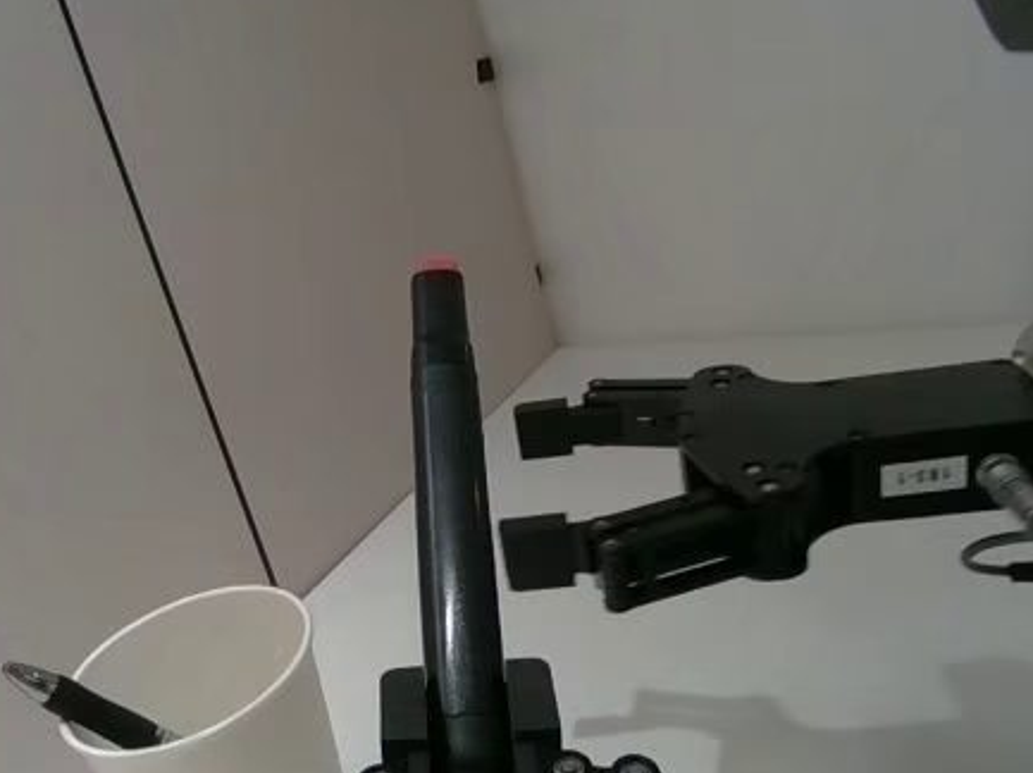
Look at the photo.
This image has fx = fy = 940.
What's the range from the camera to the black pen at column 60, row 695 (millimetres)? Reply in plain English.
Measured from the camera, the black pen at column 60, row 695 is 302 mm away.
